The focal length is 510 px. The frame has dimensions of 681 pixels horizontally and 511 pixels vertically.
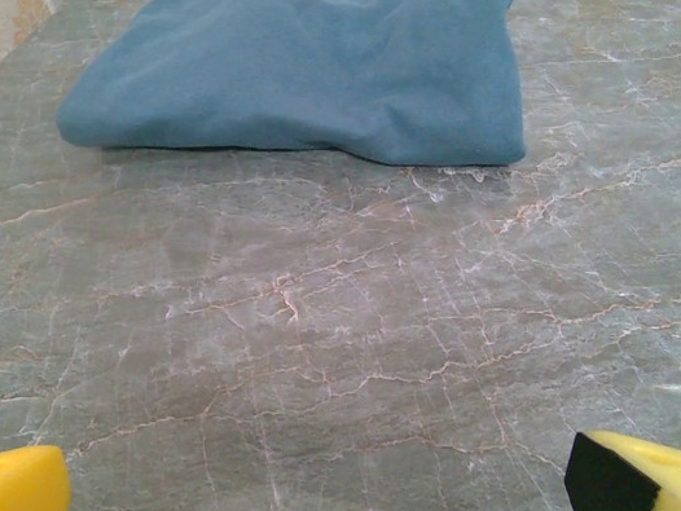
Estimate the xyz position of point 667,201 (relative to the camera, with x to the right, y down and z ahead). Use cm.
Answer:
(14.2, -2.4, 23.0)

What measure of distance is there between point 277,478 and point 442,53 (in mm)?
188

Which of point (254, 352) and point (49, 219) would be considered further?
point (49, 219)

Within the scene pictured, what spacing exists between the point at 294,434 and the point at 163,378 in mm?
51

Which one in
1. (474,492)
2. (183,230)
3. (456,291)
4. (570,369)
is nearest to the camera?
(474,492)

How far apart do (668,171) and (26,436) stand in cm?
28.4

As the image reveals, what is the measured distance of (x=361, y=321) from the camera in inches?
7.45

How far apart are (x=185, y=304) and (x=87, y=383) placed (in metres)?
0.045

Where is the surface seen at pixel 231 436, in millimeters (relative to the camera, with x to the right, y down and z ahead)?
(-35, 58, 160)

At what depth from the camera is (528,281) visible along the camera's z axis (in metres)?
0.201

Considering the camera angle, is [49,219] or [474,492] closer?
[474,492]

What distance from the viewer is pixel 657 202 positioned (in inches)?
9.03

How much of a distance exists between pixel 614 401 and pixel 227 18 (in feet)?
0.759

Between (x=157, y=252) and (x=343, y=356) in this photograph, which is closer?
(x=343, y=356)

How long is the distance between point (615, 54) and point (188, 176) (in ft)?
0.838

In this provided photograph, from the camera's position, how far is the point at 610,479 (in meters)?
0.083

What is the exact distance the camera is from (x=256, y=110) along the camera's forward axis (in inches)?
8.85

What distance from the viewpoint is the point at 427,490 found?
0.494 feet

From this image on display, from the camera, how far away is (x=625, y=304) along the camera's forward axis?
194 millimetres

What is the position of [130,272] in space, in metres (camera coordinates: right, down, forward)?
(-0.087, 0.007, 0.204)

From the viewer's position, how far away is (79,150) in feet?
0.842

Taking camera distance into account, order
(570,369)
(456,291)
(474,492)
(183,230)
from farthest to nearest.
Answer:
(183,230) → (456,291) → (570,369) → (474,492)

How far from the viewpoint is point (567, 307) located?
193mm
